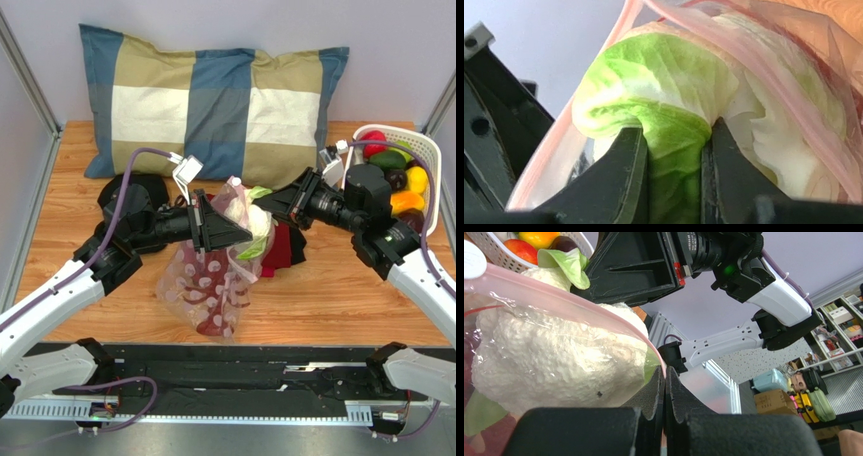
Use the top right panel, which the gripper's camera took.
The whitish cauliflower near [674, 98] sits 11.9 cm from the camera.
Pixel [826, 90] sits 16.0 cm from the camera.
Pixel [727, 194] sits 8.5 cm from the camera.
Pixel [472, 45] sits 22.5 cm from the camera.
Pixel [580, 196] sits 8.5 cm from the camera.
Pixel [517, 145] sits 22.8 cm from the camera.
